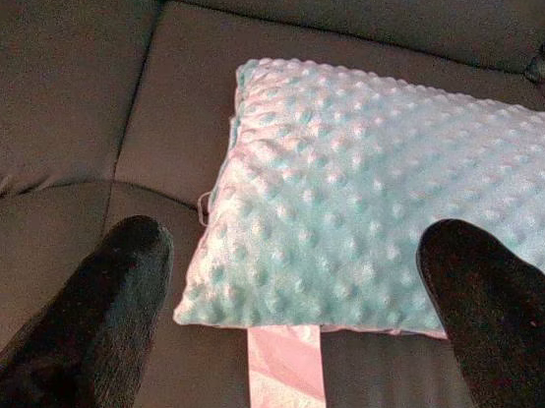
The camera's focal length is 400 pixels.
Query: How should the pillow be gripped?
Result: Gently pinch a corner or edge
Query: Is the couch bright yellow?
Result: No, the couch is a dark grey-brown.
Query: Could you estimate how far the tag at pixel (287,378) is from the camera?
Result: Approx. 23.8 cm.
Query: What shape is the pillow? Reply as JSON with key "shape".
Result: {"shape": "rectangular"}
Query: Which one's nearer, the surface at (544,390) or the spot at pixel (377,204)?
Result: The surface at (544,390).
